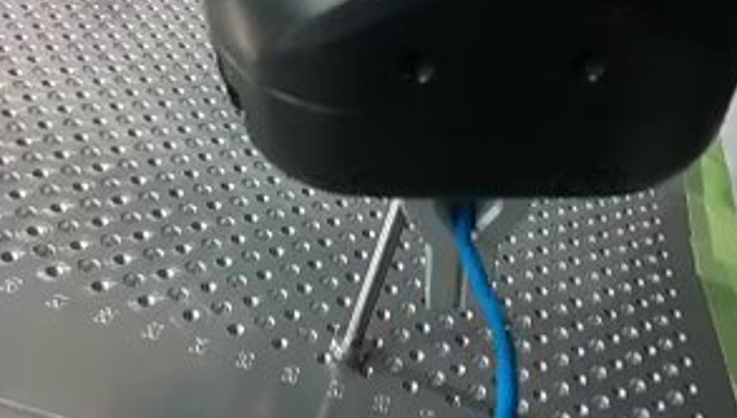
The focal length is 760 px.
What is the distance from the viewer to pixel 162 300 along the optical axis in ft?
1.095

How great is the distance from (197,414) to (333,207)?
0.162m

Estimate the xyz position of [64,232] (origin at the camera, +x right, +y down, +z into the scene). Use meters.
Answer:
(-0.138, 0.011, 0.354)

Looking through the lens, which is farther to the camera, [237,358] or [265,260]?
[265,260]

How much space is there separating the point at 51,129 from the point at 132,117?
0.046 m

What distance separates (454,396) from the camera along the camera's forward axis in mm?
331

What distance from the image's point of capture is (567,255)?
44.6 centimetres

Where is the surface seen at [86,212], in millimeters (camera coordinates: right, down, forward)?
(-133, 2, 368)

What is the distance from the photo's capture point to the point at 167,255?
358 mm

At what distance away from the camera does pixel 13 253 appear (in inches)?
13.20

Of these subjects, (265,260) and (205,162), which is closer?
(265,260)

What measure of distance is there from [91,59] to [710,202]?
43.6 centimetres

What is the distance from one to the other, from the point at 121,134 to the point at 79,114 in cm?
2.8

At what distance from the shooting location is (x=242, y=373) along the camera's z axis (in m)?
0.312

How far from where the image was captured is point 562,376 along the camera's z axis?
0.359m

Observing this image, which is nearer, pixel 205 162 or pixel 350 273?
pixel 350 273

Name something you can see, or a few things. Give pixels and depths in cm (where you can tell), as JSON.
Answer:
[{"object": "blue cable", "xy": [504, 353]}, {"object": "bench", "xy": [51, 114], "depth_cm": 42.7}]

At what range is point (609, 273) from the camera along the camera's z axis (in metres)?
0.445
